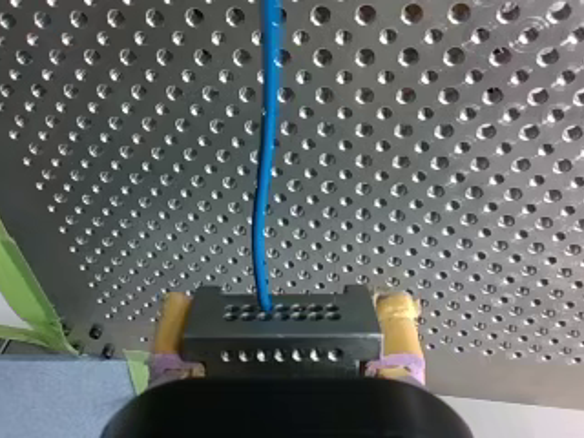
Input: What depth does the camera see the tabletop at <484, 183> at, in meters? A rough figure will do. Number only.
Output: 0.30
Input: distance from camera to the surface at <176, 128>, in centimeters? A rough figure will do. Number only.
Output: 31
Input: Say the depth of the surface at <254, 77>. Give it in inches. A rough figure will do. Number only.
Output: 11
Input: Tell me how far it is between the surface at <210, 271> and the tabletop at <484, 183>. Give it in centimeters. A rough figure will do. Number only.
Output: 19
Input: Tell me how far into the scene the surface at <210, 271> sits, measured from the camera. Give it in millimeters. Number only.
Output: 392
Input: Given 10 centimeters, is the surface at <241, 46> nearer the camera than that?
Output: No
